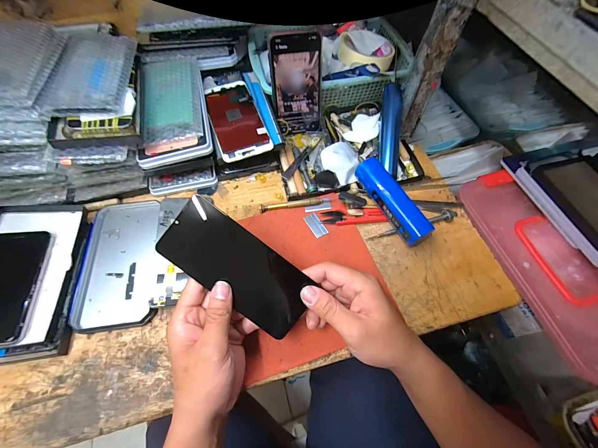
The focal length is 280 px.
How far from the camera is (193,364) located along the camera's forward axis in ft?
0.80

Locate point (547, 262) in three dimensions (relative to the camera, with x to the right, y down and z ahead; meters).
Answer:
(0.355, 0.056, 0.400)

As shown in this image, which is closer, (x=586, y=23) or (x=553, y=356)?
(x=586, y=23)

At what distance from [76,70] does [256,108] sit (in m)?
0.23

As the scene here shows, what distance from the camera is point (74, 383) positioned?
0.30 m

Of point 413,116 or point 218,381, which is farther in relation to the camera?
point 413,116

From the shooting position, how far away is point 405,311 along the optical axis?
0.34 meters

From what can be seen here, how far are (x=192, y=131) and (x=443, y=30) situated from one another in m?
0.34

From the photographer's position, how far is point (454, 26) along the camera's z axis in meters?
0.33

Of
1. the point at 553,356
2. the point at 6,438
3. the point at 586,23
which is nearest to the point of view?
the point at 586,23

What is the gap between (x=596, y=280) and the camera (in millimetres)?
382

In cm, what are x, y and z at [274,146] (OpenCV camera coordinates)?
(-3.6, -11.4, 41.2)

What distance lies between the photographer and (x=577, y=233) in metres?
0.40

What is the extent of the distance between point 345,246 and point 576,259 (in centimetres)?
33.2

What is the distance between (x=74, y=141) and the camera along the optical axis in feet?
1.10

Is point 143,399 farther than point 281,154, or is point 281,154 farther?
point 281,154

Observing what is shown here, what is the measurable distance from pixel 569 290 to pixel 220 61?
2.022 feet

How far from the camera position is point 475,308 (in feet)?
1.13

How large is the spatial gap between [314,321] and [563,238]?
0.40 meters

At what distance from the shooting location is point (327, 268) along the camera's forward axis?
0.28m

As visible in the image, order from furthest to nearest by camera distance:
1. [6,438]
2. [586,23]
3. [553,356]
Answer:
1. [553,356]
2. [6,438]
3. [586,23]

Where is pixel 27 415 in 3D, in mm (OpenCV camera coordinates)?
(-280, 198, 289)

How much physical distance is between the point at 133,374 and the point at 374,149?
17.15 inches
